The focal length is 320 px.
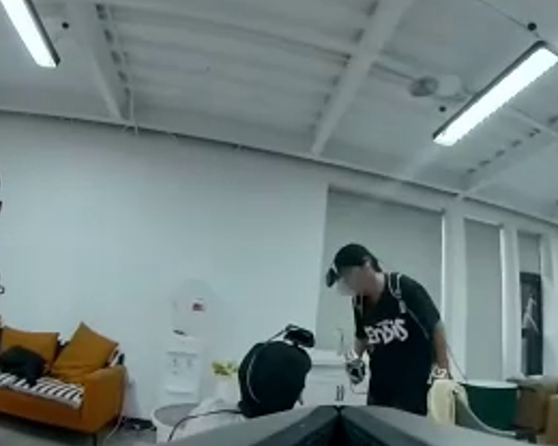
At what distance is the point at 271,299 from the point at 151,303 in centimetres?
104.4

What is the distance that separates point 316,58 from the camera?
2200mm

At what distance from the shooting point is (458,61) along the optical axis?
1899 millimetres

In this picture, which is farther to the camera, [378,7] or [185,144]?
[185,144]

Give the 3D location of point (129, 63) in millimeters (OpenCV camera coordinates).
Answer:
(-1227, -1279, 2466)

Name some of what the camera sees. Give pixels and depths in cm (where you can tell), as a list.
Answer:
- orange sofa (59, 367): 224.7 cm
- room stand people (383, 331)

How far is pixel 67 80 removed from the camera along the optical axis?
2718mm

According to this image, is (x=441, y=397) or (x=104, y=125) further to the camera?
(x=104, y=125)

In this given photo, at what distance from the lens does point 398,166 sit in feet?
10.727

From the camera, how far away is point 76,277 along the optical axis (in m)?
2.690

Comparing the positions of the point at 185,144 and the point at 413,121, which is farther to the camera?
the point at 185,144

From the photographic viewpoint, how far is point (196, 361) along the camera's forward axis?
93.61 inches

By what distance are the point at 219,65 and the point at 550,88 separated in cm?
253.1

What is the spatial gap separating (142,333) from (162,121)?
1903 mm

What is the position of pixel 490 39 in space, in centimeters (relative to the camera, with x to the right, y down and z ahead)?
(128.5, -121.2, 164.8)

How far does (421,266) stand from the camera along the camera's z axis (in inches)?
129.15

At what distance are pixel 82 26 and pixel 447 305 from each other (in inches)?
161.48

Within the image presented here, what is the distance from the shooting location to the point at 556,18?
1.325m
